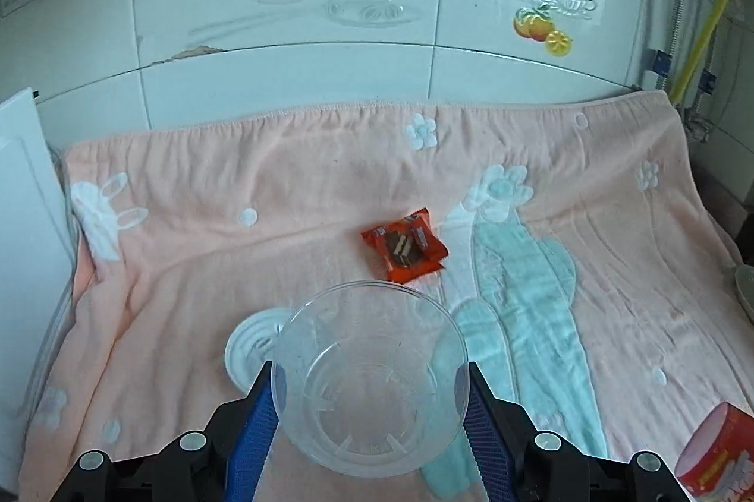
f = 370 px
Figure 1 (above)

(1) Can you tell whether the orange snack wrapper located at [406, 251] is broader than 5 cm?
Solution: yes
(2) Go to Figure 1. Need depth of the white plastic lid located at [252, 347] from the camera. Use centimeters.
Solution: 30.4
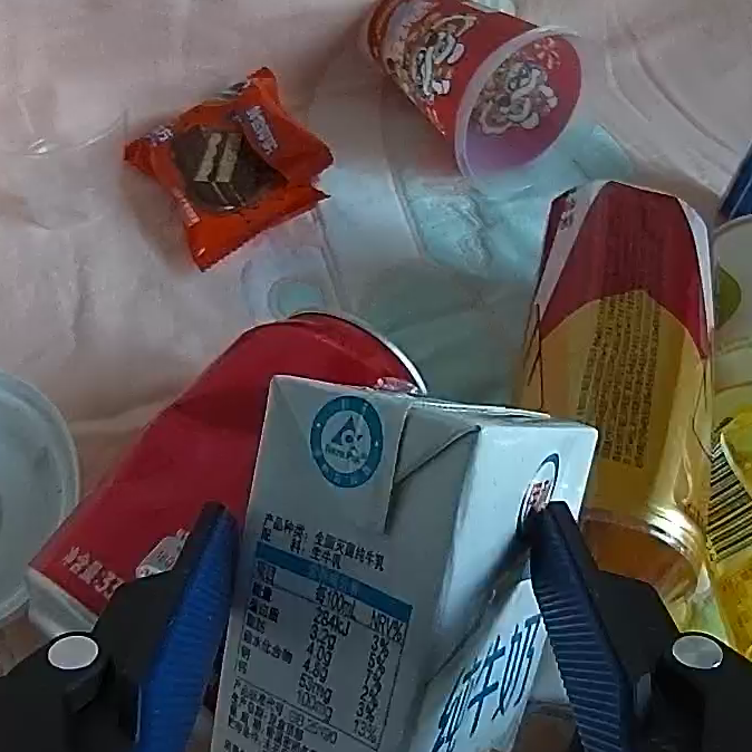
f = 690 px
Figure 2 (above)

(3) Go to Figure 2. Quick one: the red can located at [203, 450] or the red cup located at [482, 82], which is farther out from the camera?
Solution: red cup
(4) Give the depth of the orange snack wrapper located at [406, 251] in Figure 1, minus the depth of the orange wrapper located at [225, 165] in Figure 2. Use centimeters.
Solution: 11.0
